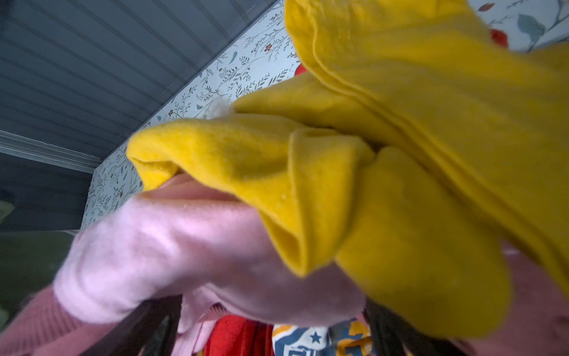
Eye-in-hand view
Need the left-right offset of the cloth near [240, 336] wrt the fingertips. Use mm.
Left by 28 mm.

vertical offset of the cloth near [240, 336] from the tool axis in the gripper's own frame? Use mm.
Down by 108 mm.

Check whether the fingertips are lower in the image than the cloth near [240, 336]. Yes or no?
No.

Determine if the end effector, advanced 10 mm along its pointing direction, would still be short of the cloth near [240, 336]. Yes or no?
Yes.

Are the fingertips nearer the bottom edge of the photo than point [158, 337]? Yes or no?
No.

